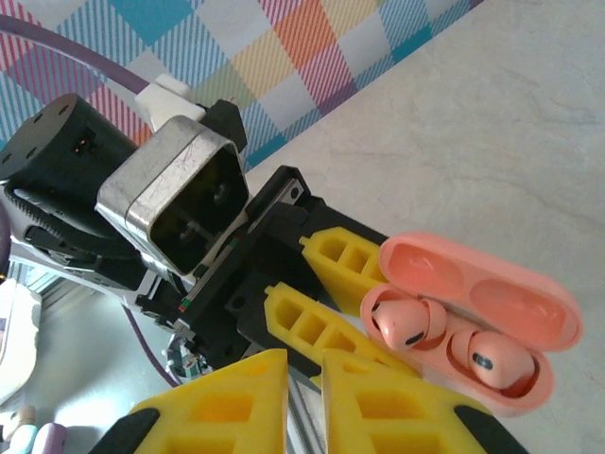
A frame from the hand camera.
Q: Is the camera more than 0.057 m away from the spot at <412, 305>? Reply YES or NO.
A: YES
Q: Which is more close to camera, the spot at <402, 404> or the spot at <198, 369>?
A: The spot at <402, 404>
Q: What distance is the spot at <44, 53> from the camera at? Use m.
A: Approx. 0.501 m
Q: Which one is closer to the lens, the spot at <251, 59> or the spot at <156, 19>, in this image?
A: The spot at <156, 19>
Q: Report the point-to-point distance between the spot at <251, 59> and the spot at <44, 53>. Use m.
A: Approx. 0.296 m
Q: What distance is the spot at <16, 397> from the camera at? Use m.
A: Approx. 0.665 m
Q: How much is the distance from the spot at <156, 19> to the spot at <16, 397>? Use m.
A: Approx. 0.692 m
